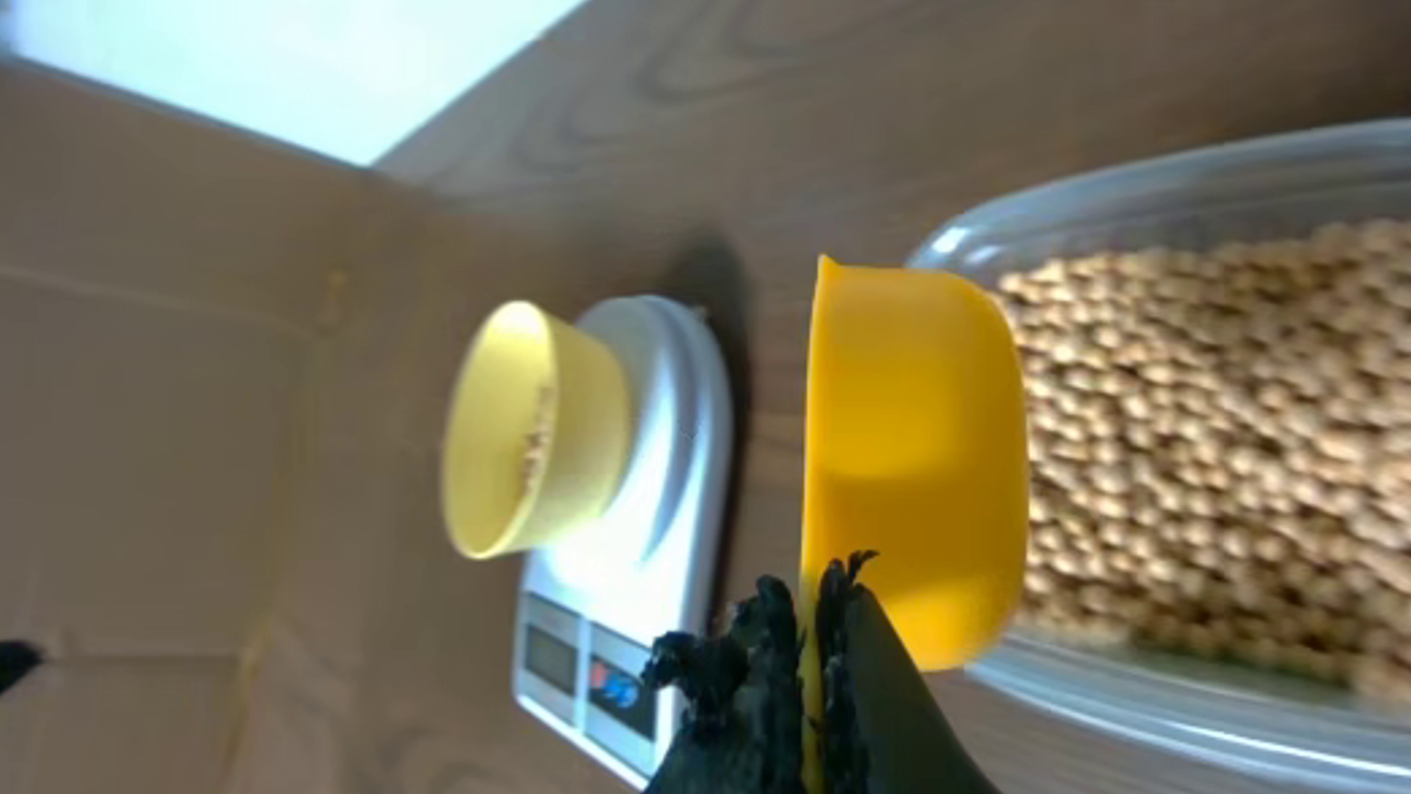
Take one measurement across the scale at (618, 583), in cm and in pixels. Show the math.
Physical size ≈ 21.8 cm
Edge pixels: (583, 750), (679, 305)
Size in the image = sqrt((679 - 583)^2 + (750 - 305)^2) = 455 px
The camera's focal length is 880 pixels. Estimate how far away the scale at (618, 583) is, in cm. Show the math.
Depth = focal length * physical size / size in the image = 880 * 21.8 / 455 = 42.2 cm
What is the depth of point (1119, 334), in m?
0.22
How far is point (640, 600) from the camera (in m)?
0.40
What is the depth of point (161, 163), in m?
0.98
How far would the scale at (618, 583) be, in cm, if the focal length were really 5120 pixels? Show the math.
Depth = focal length * physical size / size in the image = 5120 * 21.8 / 455 = 245.3 cm
